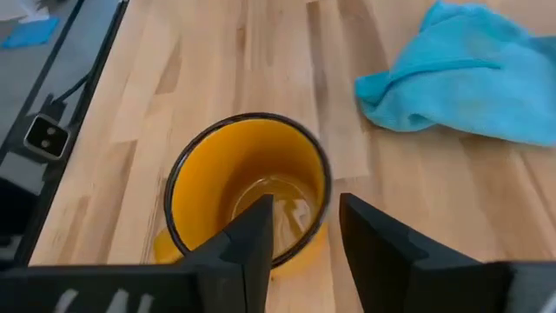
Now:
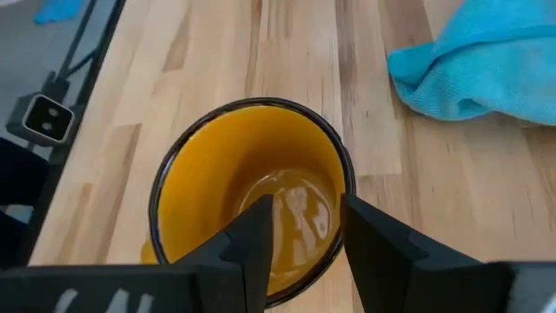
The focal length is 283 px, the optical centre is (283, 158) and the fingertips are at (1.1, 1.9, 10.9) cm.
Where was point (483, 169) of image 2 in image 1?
[431, 170]
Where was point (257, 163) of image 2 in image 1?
[249, 169]
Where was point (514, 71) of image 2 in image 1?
[448, 92]
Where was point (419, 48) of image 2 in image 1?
[377, 75]
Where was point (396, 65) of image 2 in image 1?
[360, 88]
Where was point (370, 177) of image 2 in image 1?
[343, 179]
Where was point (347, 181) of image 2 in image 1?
[327, 182]
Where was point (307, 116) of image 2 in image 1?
[296, 127]
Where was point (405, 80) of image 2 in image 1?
[367, 100]
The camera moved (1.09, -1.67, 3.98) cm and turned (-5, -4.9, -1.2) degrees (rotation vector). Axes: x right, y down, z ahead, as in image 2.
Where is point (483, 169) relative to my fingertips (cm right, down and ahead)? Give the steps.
In image 1: (431, 170)
Lens distortion: small
With the camera's turn undone = (431, 170) rotated by (5, 4.9, 1.2) degrees = (463, 149)
Shift in x = 463 − 483 = -20 px
Pixels from centre = 463 − 283 = 180 px
Depth = (focal length × move right − pixels from centre × move ahead) / shift = (283 × 1.09 − 180 × 3.98) / (-20) = (308.47 − 716.4) / (-20) = -407.93 / (-20) = 20.4 cm
Right of the camera ≈ 14.6 cm
Down from the camera ≈ 0.8 cm
Offset = (right, down, depth) − fingertips = (14.6, 0.8, 20.4) − (1.1, 1.9, 10.9) = (13.5, -1.1, 9.5) cm
Between the fingers? no
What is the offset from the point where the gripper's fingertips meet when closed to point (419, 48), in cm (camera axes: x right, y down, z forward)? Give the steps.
In image 1: (377, 75)
Lens distortion: small
With the camera's turn undone = (377, 75) rotated by (5, 4.9, 1.2) degrees = (410, 46)
Shift in x = 410 − 419 = -9 px, too small to triangulate
Depth by eye ≈ 23.7 cm
Right of the camera = (x − centre x) × depth / focal length = (419 − 283) × 23.7 / 283 = 11.4 cm
Down from the camera = (y − centre y) × depth / focal length = (48 − 158) × 23.7 / 283 = -9.2 cm
Offset = (right, down, depth) − fingertips = (11.4, -9.2, 23.7) − (1.1, 1.9, 10.9) = (10.3, -11.1, 12.8) cm
Between the fingers? no
